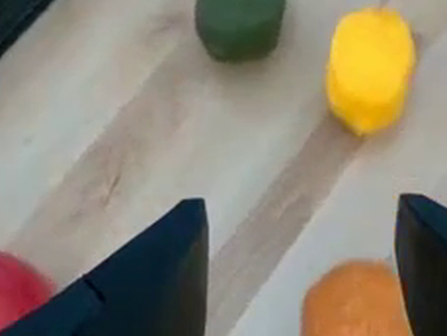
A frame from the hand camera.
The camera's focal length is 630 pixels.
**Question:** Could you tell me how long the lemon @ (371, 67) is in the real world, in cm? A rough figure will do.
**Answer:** 7 centimeters.

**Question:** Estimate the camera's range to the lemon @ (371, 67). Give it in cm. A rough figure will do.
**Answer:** 32 centimeters.

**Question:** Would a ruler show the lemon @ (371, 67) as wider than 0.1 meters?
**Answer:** No.

